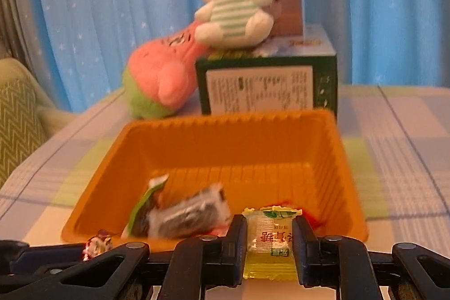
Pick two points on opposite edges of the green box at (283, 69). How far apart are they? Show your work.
Actual size ≈ 19.9 cm
Edge pixels: (196, 69), (337, 69)
Size in the image = 337 - 196 = 141 px
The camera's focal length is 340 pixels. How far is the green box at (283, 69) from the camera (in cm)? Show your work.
Depth = focal length × actual size / size in the image = 340 × 19.9 / 141 = 48.0 cm
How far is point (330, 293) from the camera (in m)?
0.272
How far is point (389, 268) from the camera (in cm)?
8.6
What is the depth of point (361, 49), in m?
0.744
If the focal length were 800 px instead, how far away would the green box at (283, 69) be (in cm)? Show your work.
Depth = focal length × actual size / size in the image = 800 × 19.9 / 141 = 112.9 cm
